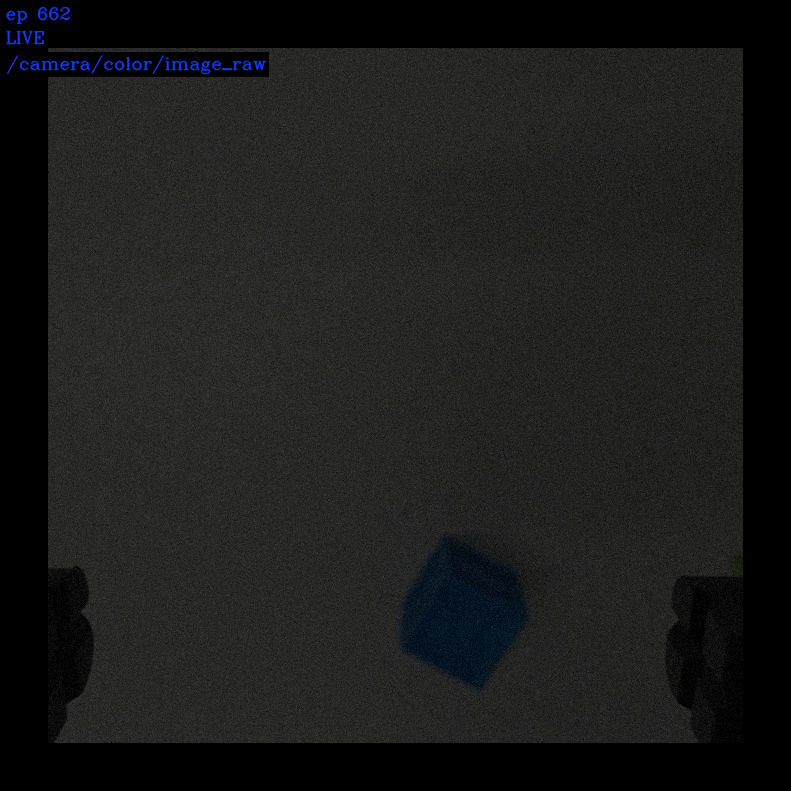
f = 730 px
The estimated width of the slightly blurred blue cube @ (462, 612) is 69 millimeters.
